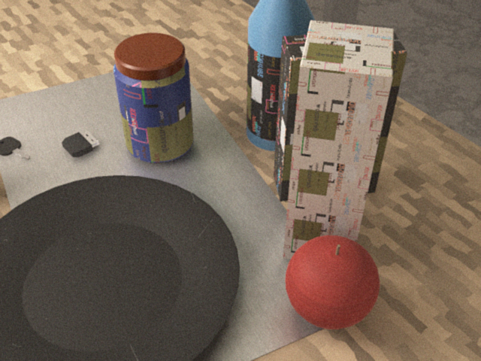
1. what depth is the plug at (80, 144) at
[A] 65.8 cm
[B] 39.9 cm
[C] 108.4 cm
[A]
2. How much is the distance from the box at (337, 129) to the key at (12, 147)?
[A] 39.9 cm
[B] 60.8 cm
[A]
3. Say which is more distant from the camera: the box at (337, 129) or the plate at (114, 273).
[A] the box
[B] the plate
[B]
